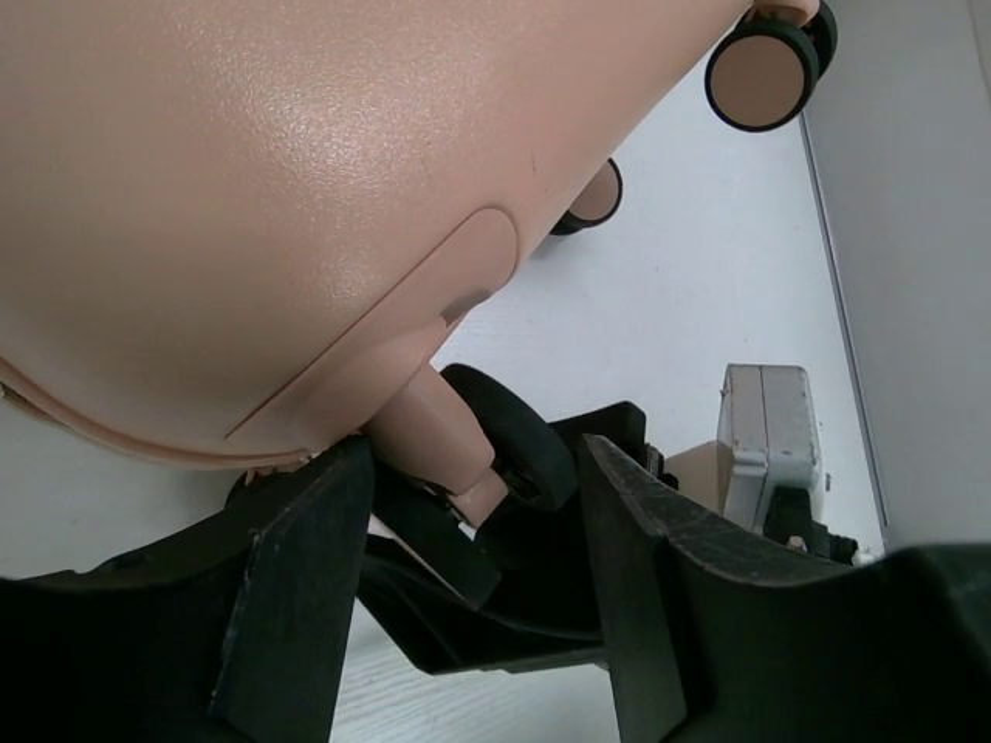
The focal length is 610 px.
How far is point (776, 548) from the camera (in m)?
0.08
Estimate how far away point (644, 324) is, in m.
0.49
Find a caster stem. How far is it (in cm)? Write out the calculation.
Position in the image: (442, 441)
Edge pixels: (419, 477), (476, 420)
Apparent span = √((476 - 419)² + (477 - 420)²) = 81 px
Real span ≈ 2.0 cm
Depth = focal length × real span / apparent span = 610 × 2.0 / 81 = 15.1 cm
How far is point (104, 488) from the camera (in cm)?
27.9
